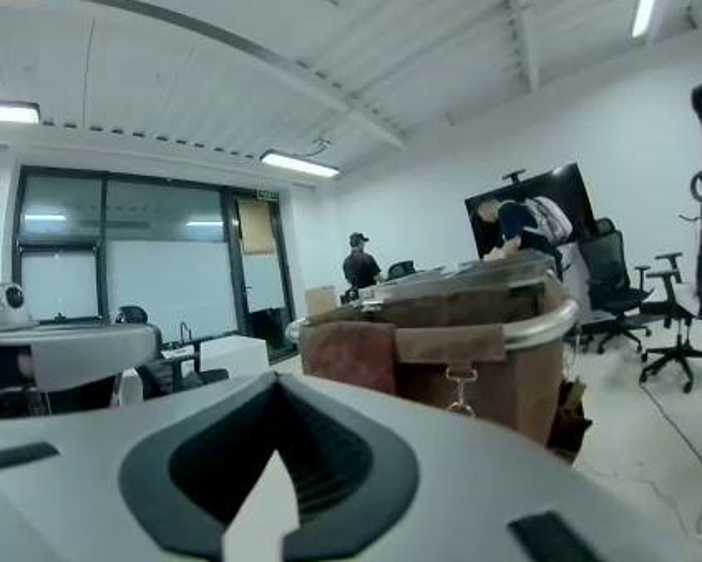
the spot at pixel column 156, row 304 camera distance: 8.0ft
sensor-to-spot at pixel column 135, row 164 distance: 6.5ft
true distance the spot at pixel column 326, row 199 to the spot at pixel column 63, row 272: 12.8ft
the spot at pixel column 136, row 159 camera depth: 6.3ft
